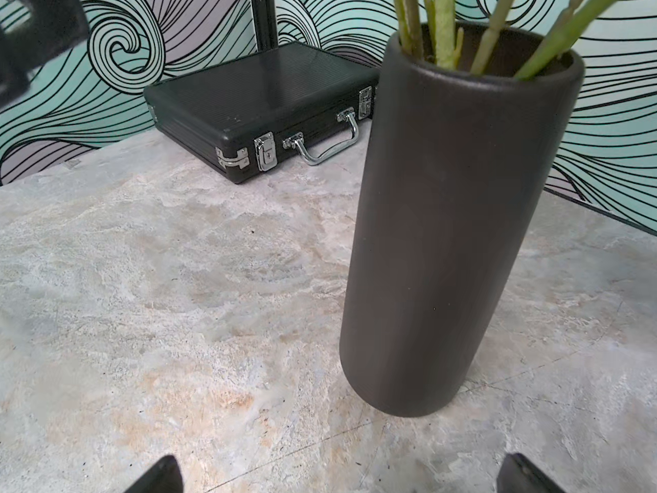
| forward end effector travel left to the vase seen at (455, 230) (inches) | 3.0 |
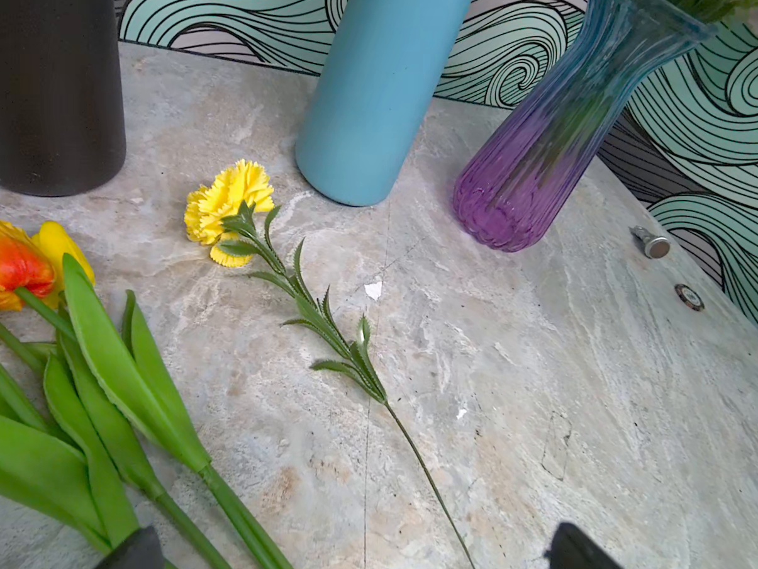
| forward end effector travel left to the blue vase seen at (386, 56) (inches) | 11.3 |
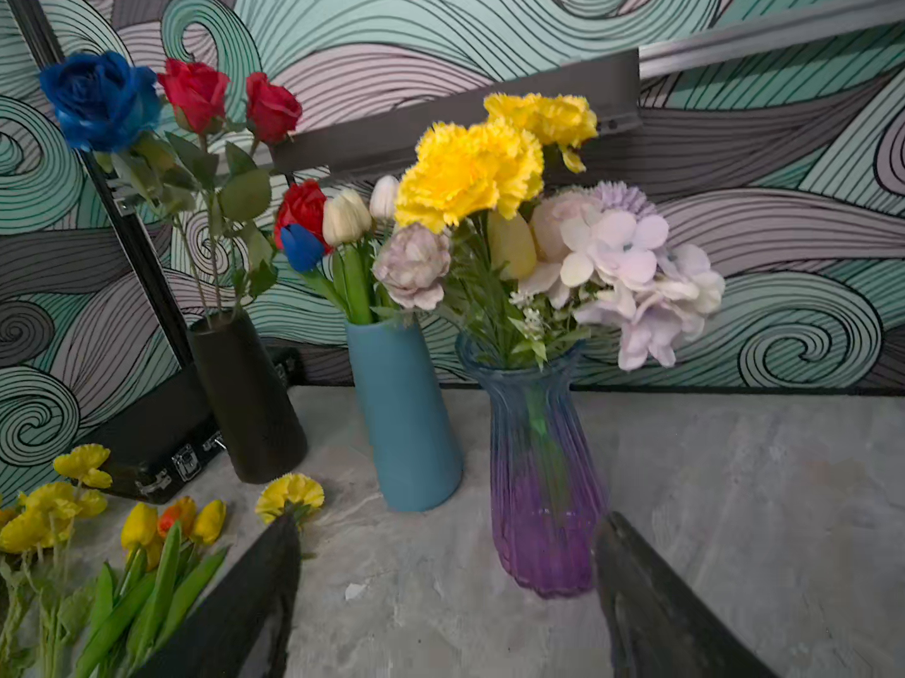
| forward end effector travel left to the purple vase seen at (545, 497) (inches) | 6.8 |
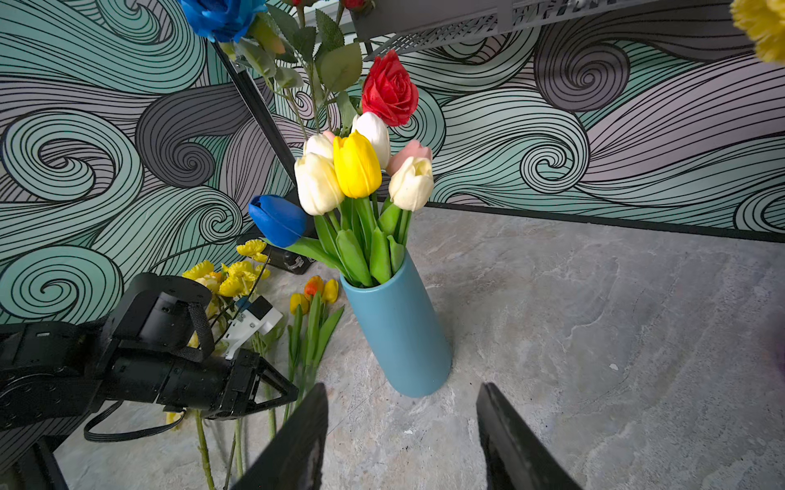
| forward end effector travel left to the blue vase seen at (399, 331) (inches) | 6.3 |
